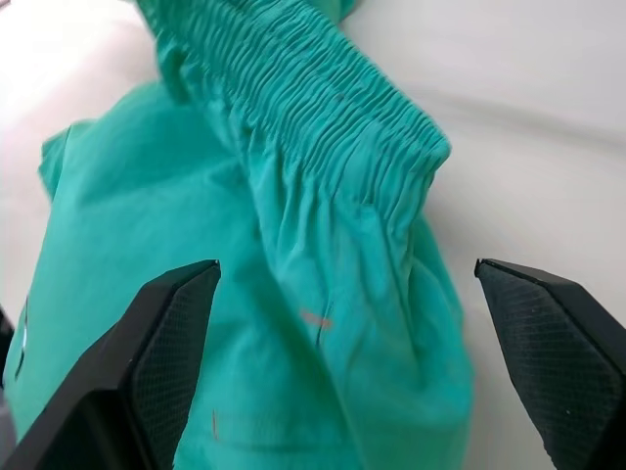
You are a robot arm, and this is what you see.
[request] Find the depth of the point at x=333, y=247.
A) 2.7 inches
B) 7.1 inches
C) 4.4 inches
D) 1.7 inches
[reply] C
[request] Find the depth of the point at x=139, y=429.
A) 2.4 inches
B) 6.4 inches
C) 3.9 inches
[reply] A
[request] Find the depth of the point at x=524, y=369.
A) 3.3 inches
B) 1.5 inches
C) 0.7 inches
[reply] A
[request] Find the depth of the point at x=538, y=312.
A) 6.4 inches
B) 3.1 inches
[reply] B
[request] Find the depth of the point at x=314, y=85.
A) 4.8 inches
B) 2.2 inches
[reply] A
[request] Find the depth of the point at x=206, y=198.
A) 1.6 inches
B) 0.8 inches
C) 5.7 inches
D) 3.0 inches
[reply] C
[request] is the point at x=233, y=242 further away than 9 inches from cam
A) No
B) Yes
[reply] A
